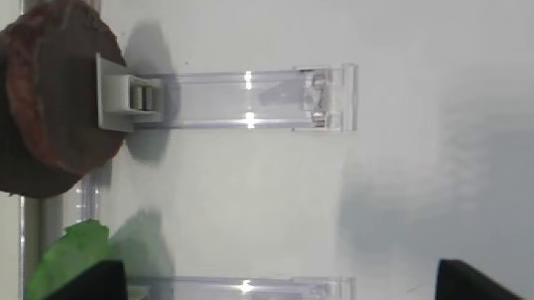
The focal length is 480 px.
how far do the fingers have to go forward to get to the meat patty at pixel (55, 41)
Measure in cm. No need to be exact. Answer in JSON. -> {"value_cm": 13}
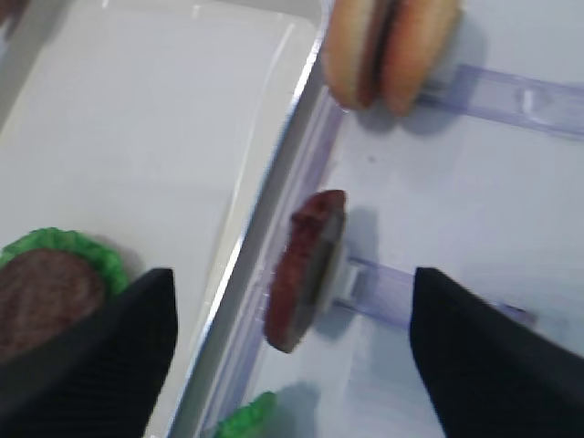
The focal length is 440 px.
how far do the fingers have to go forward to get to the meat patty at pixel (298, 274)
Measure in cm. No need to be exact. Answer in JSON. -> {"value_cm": 7}
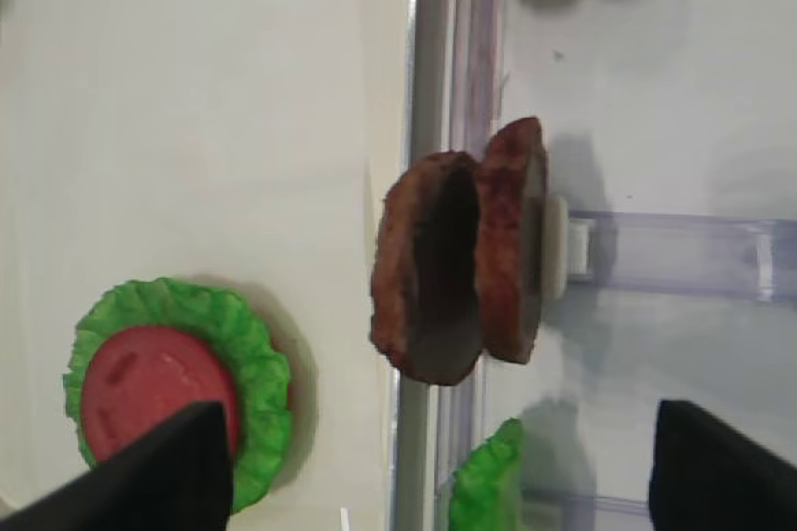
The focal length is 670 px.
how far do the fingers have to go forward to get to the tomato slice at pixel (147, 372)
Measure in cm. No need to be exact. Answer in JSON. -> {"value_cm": 18}
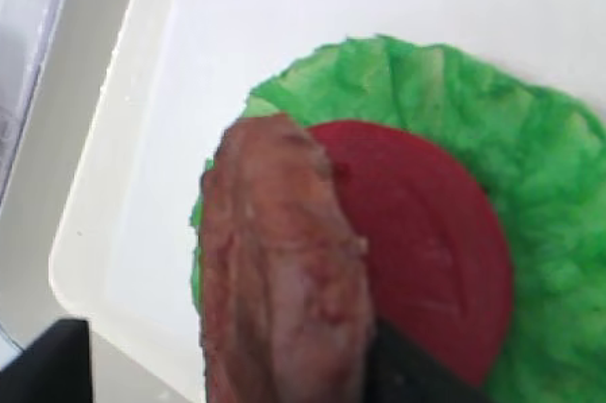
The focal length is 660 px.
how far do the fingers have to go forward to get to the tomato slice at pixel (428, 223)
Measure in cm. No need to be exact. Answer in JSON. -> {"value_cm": 4}
